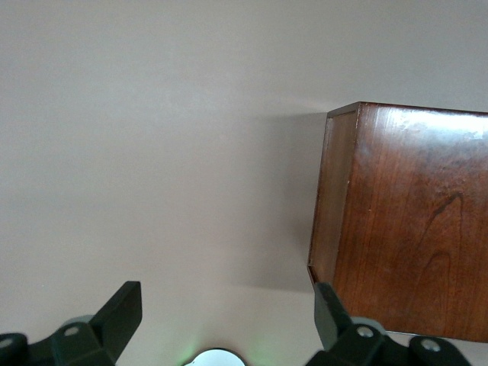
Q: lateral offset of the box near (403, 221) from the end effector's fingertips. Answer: Right 0.237m.
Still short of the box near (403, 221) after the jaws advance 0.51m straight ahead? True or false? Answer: False.
